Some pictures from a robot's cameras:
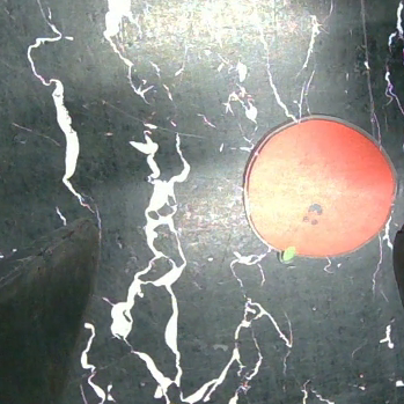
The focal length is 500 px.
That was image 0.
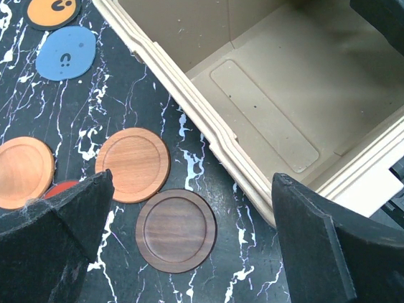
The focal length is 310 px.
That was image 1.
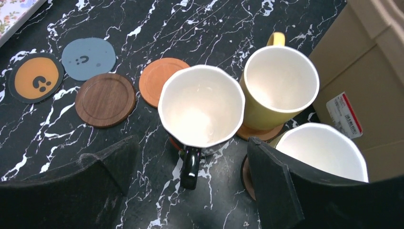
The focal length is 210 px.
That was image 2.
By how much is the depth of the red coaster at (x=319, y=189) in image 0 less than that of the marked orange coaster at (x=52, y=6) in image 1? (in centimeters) 17.4
